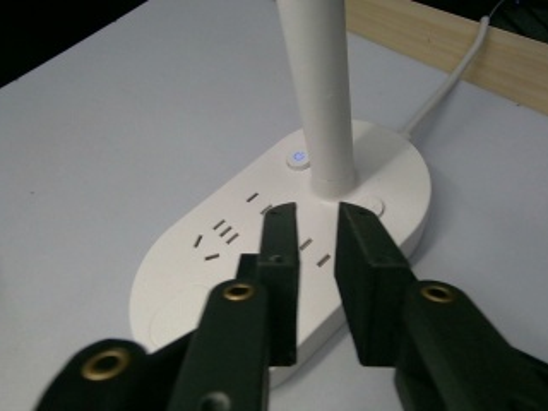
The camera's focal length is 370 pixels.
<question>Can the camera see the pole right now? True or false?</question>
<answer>True</answer>
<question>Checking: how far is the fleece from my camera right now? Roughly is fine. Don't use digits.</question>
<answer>Not in view</answer>
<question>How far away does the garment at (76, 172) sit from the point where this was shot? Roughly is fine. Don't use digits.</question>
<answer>Can't see any garment</answer>
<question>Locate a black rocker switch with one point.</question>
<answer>No black rocker switch in view</answer>
